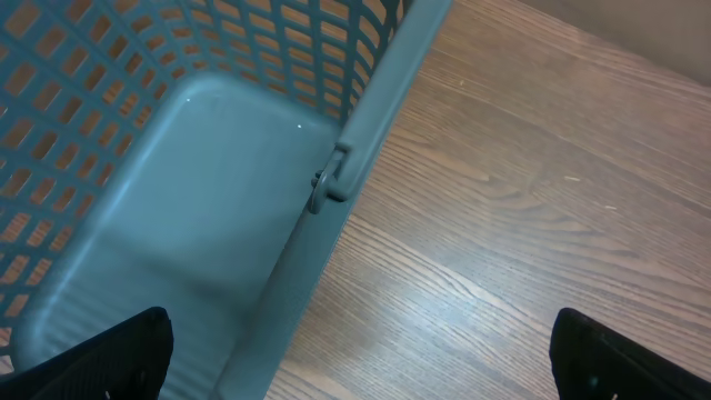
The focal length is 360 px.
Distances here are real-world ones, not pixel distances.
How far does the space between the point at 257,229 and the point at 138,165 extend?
15.4 centimetres

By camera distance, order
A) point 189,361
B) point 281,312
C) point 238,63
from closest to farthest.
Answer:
point 281,312 → point 189,361 → point 238,63

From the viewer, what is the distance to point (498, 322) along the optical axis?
1.274ft

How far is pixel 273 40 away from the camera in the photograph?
13.05 inches

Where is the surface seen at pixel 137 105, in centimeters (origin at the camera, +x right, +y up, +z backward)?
(-23.3, 10.2, -37.7)

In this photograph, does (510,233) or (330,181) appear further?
(510,233)

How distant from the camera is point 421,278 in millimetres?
400

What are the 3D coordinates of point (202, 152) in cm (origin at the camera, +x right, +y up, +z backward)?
(-17.5, 5.5, -40.7)

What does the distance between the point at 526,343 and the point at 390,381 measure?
0.150m

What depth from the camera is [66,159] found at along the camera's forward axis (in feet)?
1.063

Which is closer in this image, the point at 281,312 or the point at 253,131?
the point at 281,312

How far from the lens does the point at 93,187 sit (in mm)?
365

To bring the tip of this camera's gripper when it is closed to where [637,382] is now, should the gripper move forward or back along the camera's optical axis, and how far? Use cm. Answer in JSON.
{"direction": "back", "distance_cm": 3.1}

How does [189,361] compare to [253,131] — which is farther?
[253,131]

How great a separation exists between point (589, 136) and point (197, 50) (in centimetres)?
47.4

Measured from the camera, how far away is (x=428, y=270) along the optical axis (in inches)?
15.83

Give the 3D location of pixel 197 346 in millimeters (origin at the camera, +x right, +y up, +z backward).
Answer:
(-160, -143, -356)

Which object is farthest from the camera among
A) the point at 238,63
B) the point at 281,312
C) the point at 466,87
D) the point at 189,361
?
the point at 466,87

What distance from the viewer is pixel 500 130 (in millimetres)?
447

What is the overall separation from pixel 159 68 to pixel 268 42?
0.443ft

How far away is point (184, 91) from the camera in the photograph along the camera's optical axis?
41.9 centimetres

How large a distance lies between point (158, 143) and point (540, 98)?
46.8cm

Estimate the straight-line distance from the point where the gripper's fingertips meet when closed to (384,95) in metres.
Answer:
0.091

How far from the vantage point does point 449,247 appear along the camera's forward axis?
1.342 ft

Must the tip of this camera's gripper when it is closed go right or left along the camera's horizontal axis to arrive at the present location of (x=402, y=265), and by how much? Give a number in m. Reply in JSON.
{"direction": "right", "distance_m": 0.051}

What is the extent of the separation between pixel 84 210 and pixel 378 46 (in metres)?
0.334

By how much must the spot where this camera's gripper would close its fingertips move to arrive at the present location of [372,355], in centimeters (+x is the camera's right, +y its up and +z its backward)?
(1.6, -12.7, -28.4)
